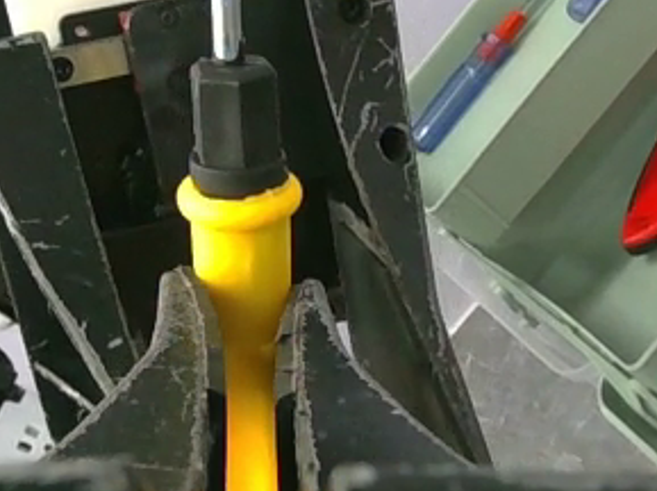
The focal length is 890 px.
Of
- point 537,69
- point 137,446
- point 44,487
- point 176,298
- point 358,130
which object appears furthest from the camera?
point 537,69

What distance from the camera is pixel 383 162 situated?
0.654 ft

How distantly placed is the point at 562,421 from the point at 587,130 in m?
0.250

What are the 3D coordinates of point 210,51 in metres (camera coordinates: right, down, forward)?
(-0.027, -0.044, 0.200)

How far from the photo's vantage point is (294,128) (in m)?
0.212

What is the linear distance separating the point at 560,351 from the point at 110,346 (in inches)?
22.85

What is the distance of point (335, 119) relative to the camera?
0.198 metres

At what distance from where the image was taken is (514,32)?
62.9cm

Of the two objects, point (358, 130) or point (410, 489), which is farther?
point (358, 130)

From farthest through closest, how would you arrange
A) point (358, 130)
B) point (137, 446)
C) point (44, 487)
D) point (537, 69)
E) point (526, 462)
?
point (526, 462) → point (537, 69) → point (358, 130) → point (137, 446) → point (44, 487)

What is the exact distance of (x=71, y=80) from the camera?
19.8cm

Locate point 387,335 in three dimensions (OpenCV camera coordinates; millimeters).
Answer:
(12, 18, 188)

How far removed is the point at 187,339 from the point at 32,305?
0.324ft

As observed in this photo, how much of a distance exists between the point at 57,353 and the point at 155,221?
0.123 feet

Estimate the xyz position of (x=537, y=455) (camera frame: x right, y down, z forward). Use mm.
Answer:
(151, 152, 666)

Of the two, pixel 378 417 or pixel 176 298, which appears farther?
pixel 176 298

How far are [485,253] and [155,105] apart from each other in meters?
0.368

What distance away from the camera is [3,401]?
526 mm

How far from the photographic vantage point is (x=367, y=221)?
19.6 centimetres

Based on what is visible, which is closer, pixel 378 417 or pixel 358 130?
pixel 378 417

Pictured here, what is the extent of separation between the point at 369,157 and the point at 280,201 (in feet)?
0.240

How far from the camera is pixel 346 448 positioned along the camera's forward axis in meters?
0.081

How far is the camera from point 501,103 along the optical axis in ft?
1.983
